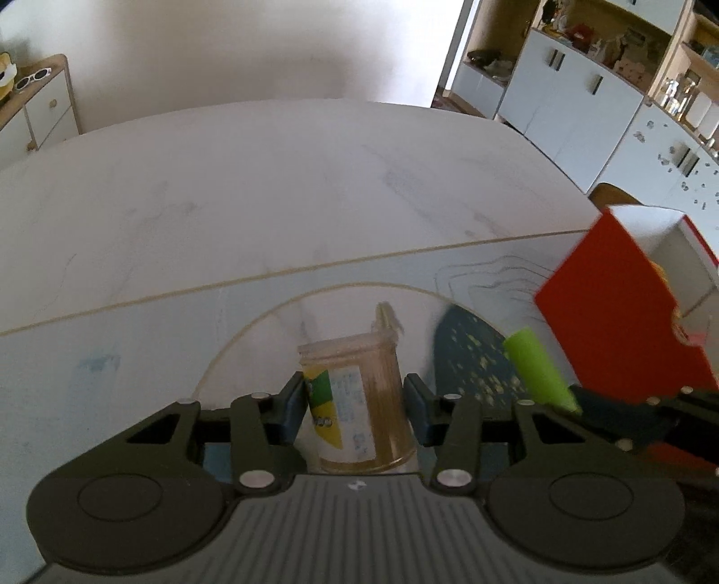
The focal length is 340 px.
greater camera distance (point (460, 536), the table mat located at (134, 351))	table mat located at (134, 351)
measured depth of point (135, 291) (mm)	200
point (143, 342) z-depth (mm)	181
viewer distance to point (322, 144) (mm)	336
